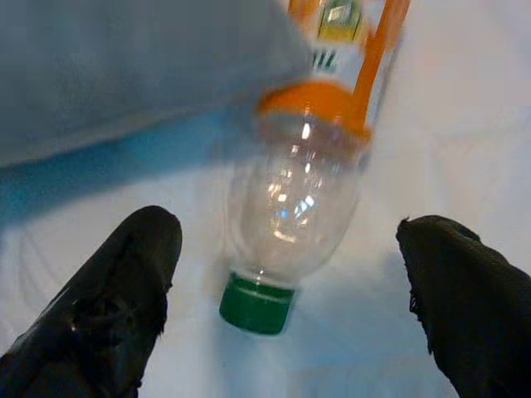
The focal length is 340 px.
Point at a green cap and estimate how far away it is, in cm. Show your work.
Location: (255, 307)
Edges: (223, 297), (286, 314)
Size in pixels = √((286 - 223)² + (314 - 297)²) = 65 px
True size ≈ 3.3 cm
Depth = focal length · true size / size in pixels = 340 · 3.3 / 65 = 17.3 cm
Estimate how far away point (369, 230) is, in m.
0.181
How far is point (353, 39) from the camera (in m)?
0.157
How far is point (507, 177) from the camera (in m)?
0.192
